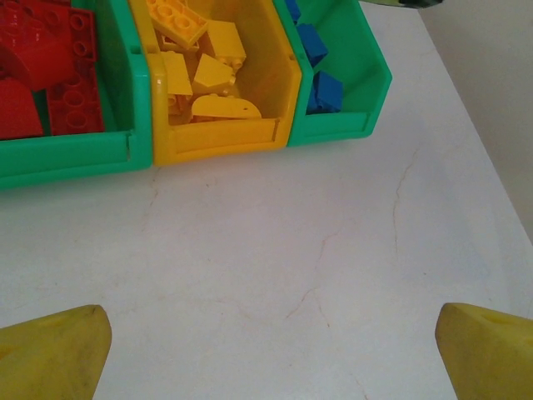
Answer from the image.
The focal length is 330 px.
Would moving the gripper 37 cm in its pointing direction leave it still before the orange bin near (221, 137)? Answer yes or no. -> no
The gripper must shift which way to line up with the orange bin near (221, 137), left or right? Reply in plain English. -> To grasp the orange bin near (221, 137), the jaws have to slide left.
